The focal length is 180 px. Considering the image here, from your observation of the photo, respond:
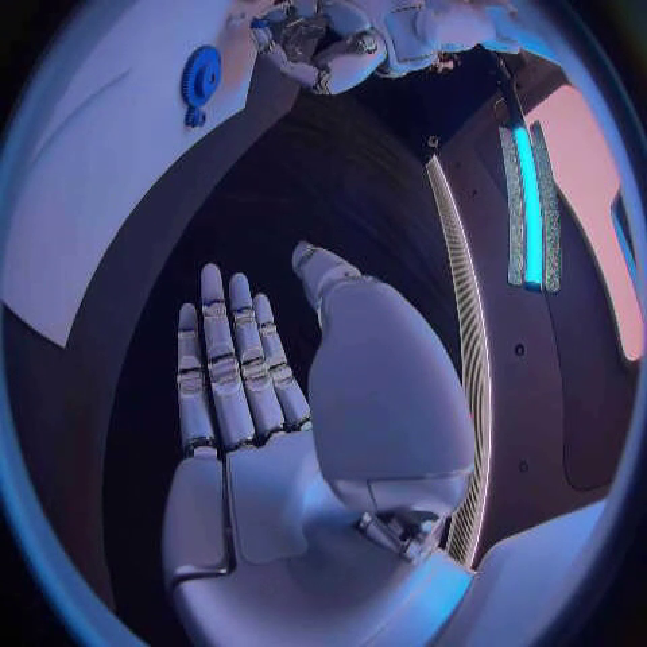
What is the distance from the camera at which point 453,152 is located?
168.1cm

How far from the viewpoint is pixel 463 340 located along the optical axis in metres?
1.36

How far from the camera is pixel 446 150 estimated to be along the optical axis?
5.843 feet

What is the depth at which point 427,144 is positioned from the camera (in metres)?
1.94

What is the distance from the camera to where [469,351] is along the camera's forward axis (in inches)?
52.39
